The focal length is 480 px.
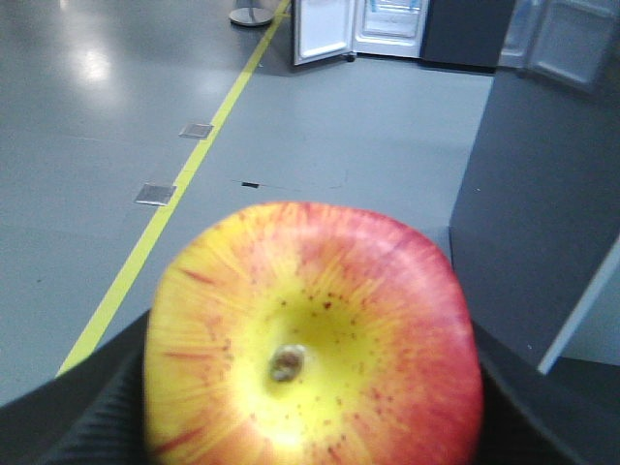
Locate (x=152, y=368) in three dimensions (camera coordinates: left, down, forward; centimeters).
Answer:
(2.7, 2.6, 8.4)

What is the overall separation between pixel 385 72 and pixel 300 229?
2.631 meters

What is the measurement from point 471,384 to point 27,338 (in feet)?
4.738

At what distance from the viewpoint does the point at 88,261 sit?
148.6cm

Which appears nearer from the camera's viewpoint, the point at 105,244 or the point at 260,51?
the point at 105,244

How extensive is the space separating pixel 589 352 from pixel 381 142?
43.79 inches

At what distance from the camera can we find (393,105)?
2.297 meters

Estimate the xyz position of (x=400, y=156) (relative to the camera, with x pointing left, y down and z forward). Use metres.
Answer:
(-0.378, -0.255, 1.967)

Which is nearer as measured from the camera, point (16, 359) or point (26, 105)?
point (16, 359)

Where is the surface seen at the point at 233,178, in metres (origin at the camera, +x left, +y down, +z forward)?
(0.285, -0.152, 1.825)

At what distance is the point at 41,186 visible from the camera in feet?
5.776

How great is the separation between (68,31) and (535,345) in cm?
306.8

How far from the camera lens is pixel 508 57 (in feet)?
3.848

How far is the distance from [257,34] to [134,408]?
10.148 feet

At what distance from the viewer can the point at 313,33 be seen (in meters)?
2.432

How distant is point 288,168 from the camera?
6.194ft

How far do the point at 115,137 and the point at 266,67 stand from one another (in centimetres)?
93.4

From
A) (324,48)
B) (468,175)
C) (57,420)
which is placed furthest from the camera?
(324,48)

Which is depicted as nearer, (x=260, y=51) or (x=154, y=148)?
(x=154, y=148)

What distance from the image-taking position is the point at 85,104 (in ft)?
7.310

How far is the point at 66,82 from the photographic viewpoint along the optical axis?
239.3cm

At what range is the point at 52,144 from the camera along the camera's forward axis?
1.965 m

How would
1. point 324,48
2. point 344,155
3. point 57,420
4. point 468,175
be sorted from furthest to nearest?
1. point 324,48
2. point 344,155
3. point 468,175
4. point 57,420
